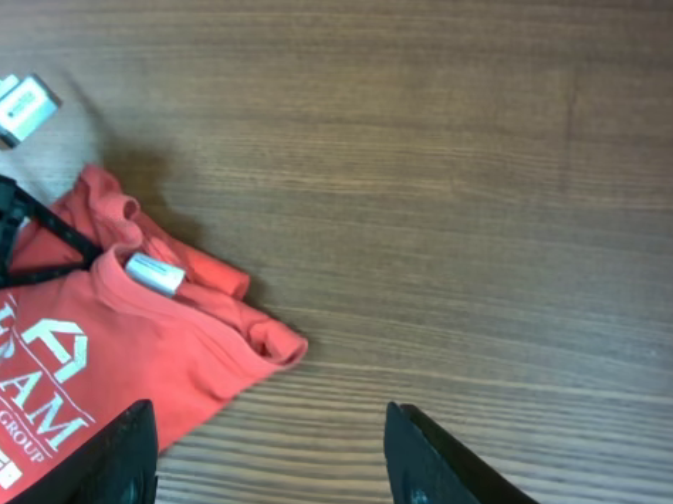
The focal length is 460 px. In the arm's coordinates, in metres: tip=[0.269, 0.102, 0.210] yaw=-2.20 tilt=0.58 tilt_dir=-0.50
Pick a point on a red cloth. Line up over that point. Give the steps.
Red cloth: pixel (68, 347)
Where the gripper would land: (310, 354)
Offset right in the image: about -0.157 m
Offset up in the image: about 0.005 m
Image right, in the arm's axes = (cos(yaw), sin(yaw)) = (cos(-2.20), sin(-2.20)) = (-0.589, -0.808)
Image up, in the arm's axes = (-sin(yaw), cos(yaw)) = (0.808, -0.589)
Move = offset right * image right + offset up * image up = -0.157 * (-0.589, -0.808) + 0.005 * (0.808, -0.589) = (0.097, 0.124) m
Goal = tip + move = (0.269, 0.102) + (0.097, 0.124) = (0.366, 0.226) m
Length of the move = sqrt(0.097^2 + 0.124^2) = 0.157 m
Lined up to begin with (within 0.02 m)? 0.157 >= 0.02, so no
